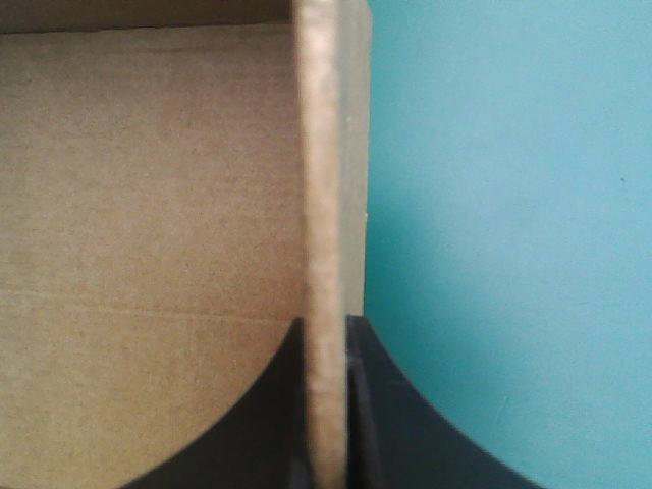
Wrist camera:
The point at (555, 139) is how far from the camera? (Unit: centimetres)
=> Depth: 27.1 centimetres.
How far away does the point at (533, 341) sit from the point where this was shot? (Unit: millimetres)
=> Roughly 254 millimetres from the viewpoint.
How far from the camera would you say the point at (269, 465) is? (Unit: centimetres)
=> 6.4 centimetres from the camera.
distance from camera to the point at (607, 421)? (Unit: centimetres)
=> 24.0 centimetres from the camera.
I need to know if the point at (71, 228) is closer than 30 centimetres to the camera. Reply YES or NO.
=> YES
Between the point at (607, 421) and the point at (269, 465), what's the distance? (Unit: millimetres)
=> I'd say 234 millimetres.
